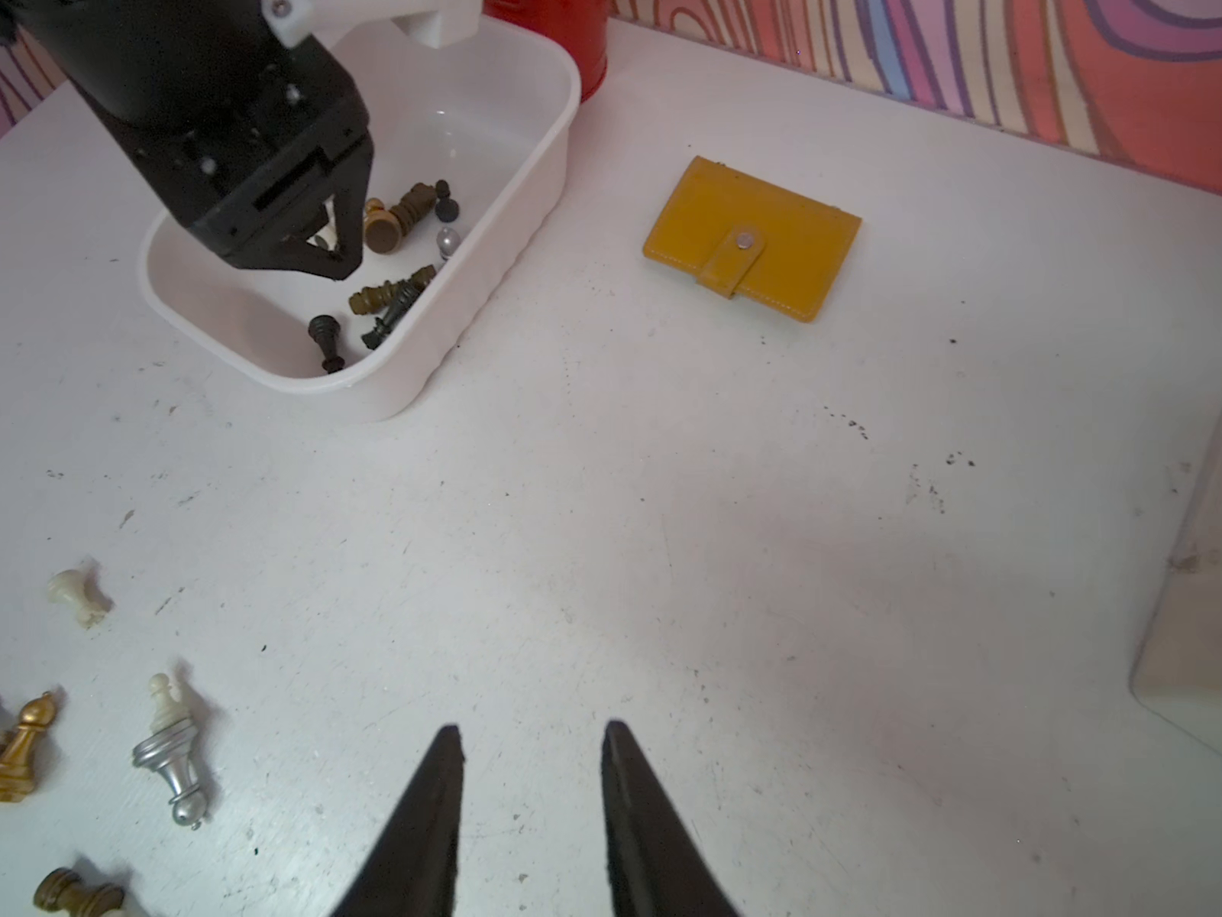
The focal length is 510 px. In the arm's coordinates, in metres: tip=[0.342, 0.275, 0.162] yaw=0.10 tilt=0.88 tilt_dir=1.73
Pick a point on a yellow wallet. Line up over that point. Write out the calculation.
Yellow wallet: at (761, 243)
Going straight down, the gripper lands at: (560, 718)
Error right in the image ≈ 0.120 m
Error up in the image ≈ 0.234 m
Image right, in the arm's axes = (cos(yaw), sin(yaw)) = (cos(0.10), sin(0.10)) = (0.995, 0.100)
Image up, in the arm's axes = (-sin(yaw), cos(yaw)) = (-0.100, 0.995)
Move = error right × image right + error up × image up = 0.120 × (0.995, 0.100) + 0.234 × (-0.100, 0.995) = (0.096, 0.245) m
Target = tip + move = (0.342, 0.275) + (0.096, 0.245) = (0.438, 0.520) m
Distance to move = √(0.096² + 0.245²) = 0.263 m
Lined up before moving (within 0.02 m)? 0.263 ≥ 0.02, so no
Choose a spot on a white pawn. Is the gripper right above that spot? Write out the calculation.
White pawn: at (171, 711)
Going straight down, the gripper lands at: (560, 718)
Error right in the image ≈ -0.180 m
Error up in the image ≈ 0.001 m
Image right, in the arm's axes = (cos(yaw), sin(yaw)) = (cos(0.10), sin(0.10)) = (0.995, 0.100)
Image up, in the arm's axes = (-sin(yaw), cos(yaw)) = (-0.100, 0.995)
Move = error right × image right + error up × image up = -0.180 × (0.995, 0.100) + 0.001 × (-0.100, 0.995) = (-0.179, -0.017) m
Target = tip + move = (0.342, 0.275) + (-0.179, -0.017) = (0.163, 0.258) m
Distance to move = √((-0.179)² + (-0.017)²) = 0.180 m
Lined up (within 0.02 m)? 0.180 ≥ 0.02, so no
